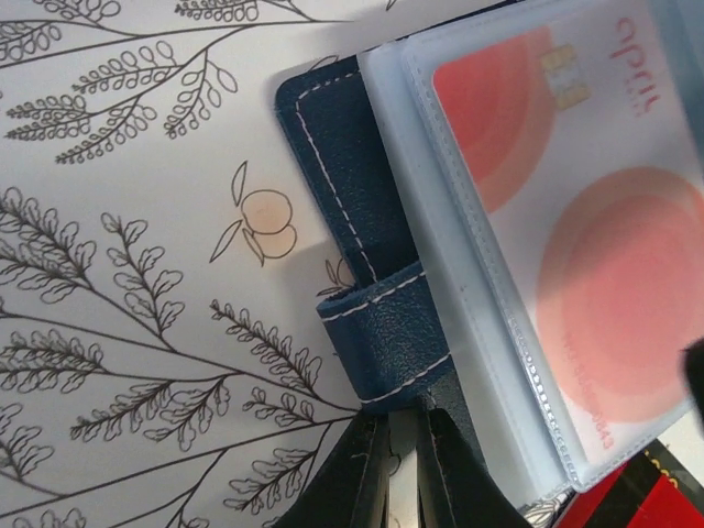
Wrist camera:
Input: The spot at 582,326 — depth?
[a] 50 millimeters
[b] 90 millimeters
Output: [b]
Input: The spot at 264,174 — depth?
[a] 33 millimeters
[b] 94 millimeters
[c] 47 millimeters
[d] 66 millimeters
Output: [b]
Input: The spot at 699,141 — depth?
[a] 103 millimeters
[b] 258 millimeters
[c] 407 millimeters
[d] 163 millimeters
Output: [a]
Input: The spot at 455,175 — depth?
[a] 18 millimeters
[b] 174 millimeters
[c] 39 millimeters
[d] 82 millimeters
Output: [d]
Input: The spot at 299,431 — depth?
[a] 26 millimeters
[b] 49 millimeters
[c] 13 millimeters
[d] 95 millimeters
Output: [d]
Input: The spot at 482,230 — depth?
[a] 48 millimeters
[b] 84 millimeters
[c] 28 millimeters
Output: [b]
